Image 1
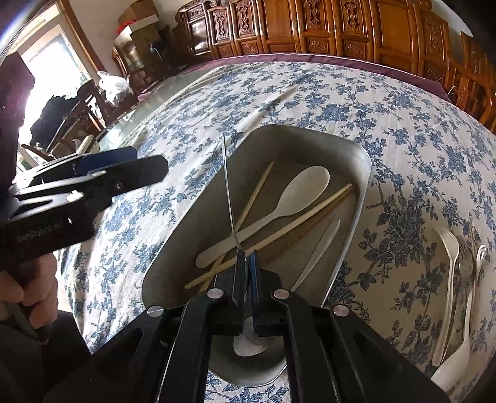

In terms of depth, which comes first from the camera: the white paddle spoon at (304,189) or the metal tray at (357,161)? metal tray
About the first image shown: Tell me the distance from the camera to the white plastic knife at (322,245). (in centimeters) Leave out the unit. 16.2
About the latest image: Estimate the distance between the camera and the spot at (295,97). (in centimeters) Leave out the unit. 31.0
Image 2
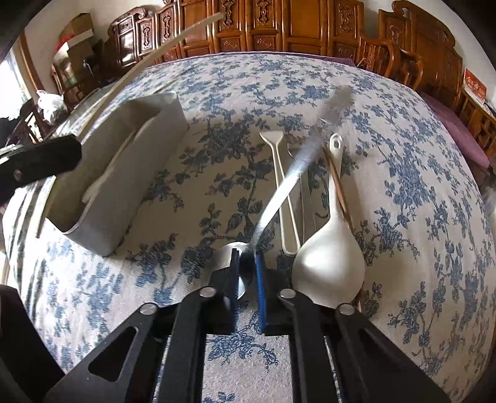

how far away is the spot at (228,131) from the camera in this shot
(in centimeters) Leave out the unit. 22.5
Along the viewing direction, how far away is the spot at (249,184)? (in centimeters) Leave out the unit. 17.7
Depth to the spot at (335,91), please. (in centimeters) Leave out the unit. 27.1
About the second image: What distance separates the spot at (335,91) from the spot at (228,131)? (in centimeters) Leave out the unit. 22.4
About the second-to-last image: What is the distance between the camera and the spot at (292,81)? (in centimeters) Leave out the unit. 35.1
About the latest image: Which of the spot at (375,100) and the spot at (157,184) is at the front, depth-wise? spot at (157,184)
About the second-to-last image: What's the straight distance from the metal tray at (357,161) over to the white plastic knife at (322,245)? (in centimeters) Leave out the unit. 8.3
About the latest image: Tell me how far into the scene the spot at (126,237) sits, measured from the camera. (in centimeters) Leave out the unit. 15.9
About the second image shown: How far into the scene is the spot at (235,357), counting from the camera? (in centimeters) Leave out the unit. 10.3
